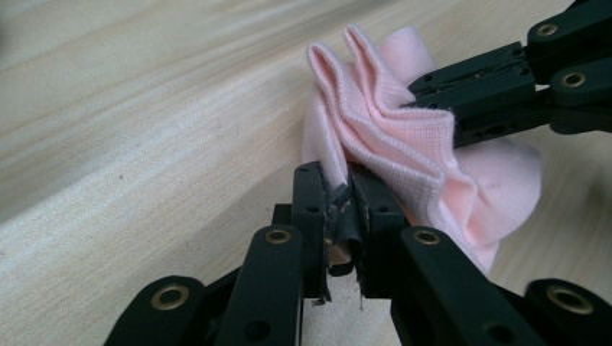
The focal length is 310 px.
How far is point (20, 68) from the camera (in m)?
0.099
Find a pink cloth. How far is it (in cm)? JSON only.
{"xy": [466, 189], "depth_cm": 9.5}
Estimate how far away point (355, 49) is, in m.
0.105
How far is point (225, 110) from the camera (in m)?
0.118
